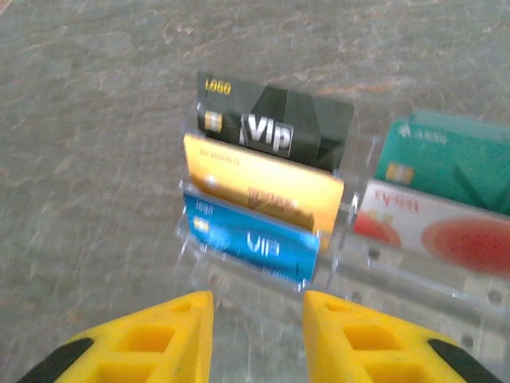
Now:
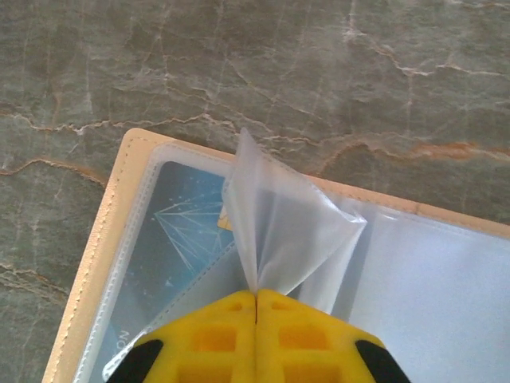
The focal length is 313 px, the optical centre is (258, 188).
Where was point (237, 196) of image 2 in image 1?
out of view
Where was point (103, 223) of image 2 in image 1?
out of view
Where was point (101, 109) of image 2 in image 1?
out of view
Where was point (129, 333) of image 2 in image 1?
out of view
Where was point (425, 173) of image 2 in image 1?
out of view
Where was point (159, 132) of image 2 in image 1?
out of view
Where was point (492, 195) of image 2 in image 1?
out of view
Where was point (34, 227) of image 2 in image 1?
out of view
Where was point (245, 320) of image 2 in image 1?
on the gripper
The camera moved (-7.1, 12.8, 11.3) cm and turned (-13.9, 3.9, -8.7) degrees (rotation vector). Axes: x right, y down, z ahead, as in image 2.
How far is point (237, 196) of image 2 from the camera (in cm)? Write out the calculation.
Same point in image 1: out of view, so can't triangulate
Depth by eye ≈ 10.4 cm
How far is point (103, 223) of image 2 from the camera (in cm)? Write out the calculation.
Same point in image 1: out of view, so can't triangulate
Depth by eye ≈ 11.2 cm
